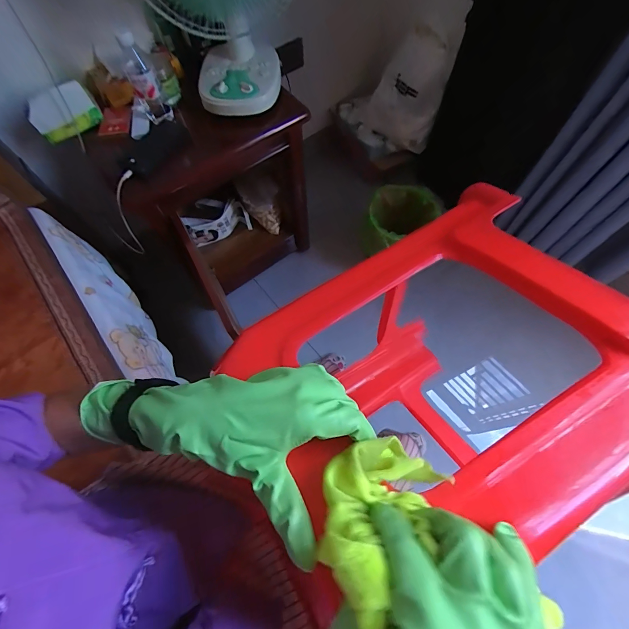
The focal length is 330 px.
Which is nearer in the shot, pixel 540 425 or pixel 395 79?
pixel 540 425

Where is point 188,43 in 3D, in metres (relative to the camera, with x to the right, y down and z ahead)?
(-0.304, -0.652, 0.789)

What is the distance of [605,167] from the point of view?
83.2 cm

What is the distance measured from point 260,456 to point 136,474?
0.282 metres

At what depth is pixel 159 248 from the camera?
38.15 inches

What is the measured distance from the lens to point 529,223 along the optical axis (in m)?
1.083

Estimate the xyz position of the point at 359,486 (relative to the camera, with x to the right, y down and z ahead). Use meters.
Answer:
(0.029, 0.110, 0.210)

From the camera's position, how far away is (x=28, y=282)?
0.684 metres

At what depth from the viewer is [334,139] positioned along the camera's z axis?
56.58 inches

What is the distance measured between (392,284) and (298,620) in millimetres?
390

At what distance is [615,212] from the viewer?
35.14 inches

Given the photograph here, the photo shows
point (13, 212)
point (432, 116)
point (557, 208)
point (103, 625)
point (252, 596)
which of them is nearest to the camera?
point (103, 625)

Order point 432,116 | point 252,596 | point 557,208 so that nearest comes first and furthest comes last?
point 252,596
point 557,208
point 432,116

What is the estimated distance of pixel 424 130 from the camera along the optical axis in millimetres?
1205

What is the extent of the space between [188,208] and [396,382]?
952 mm

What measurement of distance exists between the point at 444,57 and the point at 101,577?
4.692 feet

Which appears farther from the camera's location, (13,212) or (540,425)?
(13,212)

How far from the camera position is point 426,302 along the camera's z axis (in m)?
1.139

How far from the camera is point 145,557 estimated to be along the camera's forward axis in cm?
25.5

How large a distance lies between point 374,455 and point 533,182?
1116mm

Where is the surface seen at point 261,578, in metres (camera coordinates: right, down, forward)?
(-0.062, 0.308, 0.382)

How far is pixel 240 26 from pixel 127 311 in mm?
615
